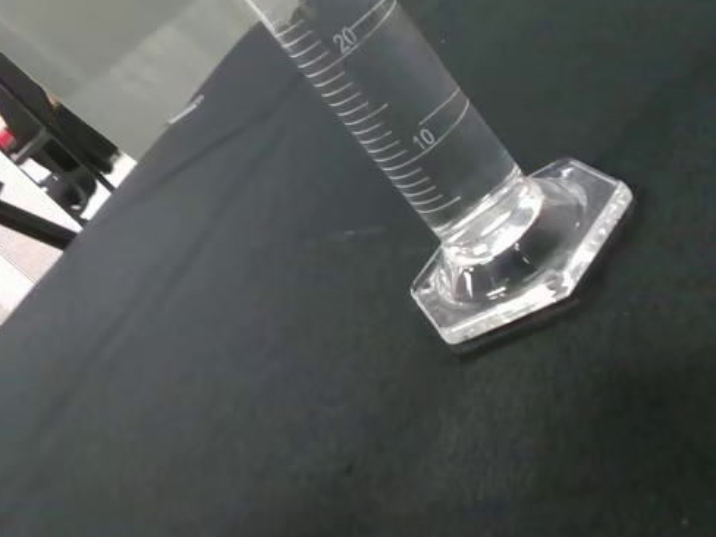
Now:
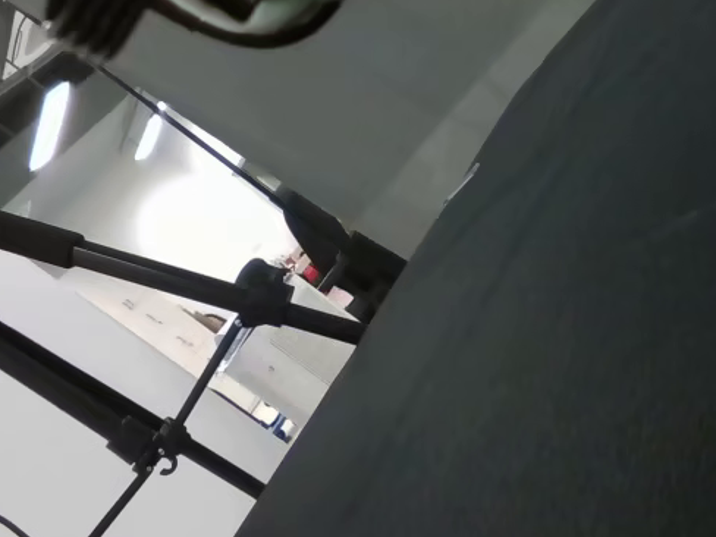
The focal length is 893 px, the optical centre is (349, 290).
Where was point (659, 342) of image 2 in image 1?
[309, 328]
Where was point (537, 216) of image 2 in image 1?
[245, 182]
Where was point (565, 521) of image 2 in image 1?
[227, 446]
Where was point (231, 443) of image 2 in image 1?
out of view
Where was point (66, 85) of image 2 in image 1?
out of view
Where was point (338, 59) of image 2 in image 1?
out of view
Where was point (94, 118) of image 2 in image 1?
out of view
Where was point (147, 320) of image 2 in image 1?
out of view
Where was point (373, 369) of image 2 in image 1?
[80, 283]
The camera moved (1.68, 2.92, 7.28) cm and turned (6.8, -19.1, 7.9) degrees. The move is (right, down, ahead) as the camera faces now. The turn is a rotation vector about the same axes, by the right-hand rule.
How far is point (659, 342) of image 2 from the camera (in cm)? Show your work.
In image 1: (309, 328)
Lens distortion: small
With the camera's turn undone = (309, 328) rotated by (-6.8, 19.1, -7.9) degrees = (629, 424)
Disparity in y = 424 - 342 = 82 px
Pixels from centre = 424 - 290 = 134 px
Depth = (focal length × move down - pixels from centre × move ahead) / disparity = (893 × 2.92 - 134 × 7.28) / 82 = (2607.56 - 975.52) / 82 = 1632.04 / 82 = 19.9 cm
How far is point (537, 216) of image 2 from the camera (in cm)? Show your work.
In image 1: (245, 182)
Lens distortion: small
With the camera's turn undone = (245, 182) rotated by (-6.8, 19.1, -7.9) degrees = (539, 283)
Disparity in y = 283 - 216 = 67 px
Pixels from centre = 283 - 290 = -7 px
Depth = (focal length × move down - pixels from centre × move ahead) / disparity = (893 × 2.92 - (-7) × 7.28) / 67 = (2607.56 - (-50.96)) / 67 = 2658.52 / 67 = 39.7 cm
